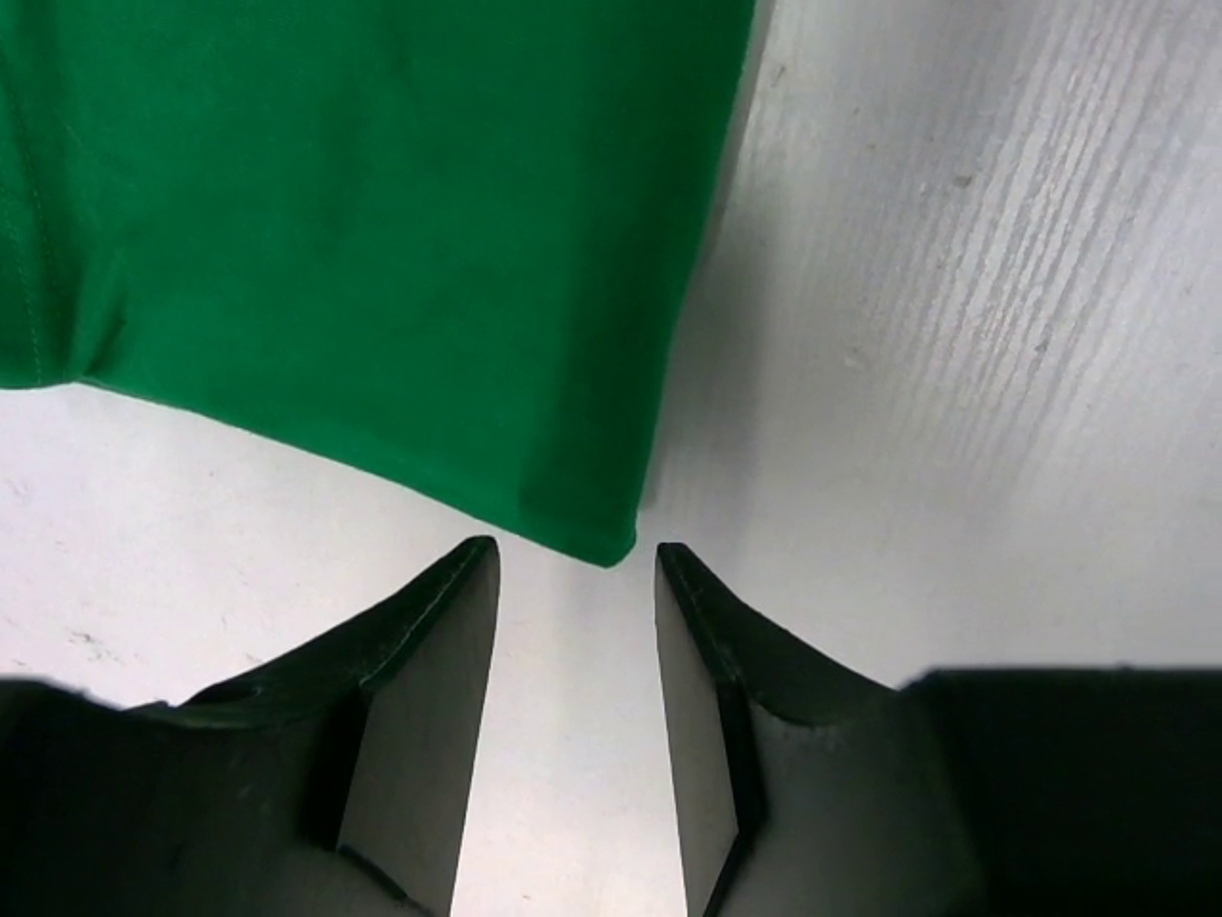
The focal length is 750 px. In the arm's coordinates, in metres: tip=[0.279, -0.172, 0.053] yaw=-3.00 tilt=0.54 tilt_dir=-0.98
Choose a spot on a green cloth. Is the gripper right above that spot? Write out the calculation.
Green cloth: at (384, 247)
Spot straight below the gripper: (616, 487)
Gap right in the picture: about -0.051 m
Gap up in the picture: about 0.055 m
Picture right, in the arm's axes = (cos(yaw), sin(yaw)) = (cos(-3.00), sin(-3.00)) = (-0.990, -0.141)
Picture up, in the arm's axes = (-sin(yaw), cos(yaw)) = (0.141, -0.990)
Move = gap right * picture right + gap up * picture up = -0.051 * (-0.990, -0.141) + 0.055 * (0.141, -0.990) = (0.058, -0.047) m
New position = tip + move = (0.279, -0.172) + (0.058, -0.047) = (0.337, -0.219) m
Length of the move = sqrt(0.058^2 + (-0.047)^2) = 0.075 m
Lined up (within 0.02 m)? 0.075 >= 0.02, so no
